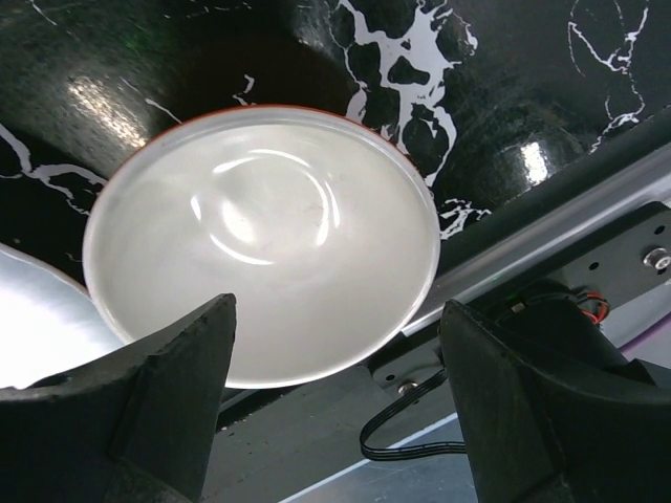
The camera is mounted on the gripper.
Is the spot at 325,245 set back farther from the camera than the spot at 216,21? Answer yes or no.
Yes.
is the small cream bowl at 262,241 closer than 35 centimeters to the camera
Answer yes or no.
Yes.
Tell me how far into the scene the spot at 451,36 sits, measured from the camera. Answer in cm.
15.8 centimeters.
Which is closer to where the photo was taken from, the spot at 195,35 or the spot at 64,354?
The spot at 195,35.
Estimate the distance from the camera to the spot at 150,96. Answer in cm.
15.0 centimeters.
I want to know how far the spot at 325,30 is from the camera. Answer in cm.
14.9 centimeters.
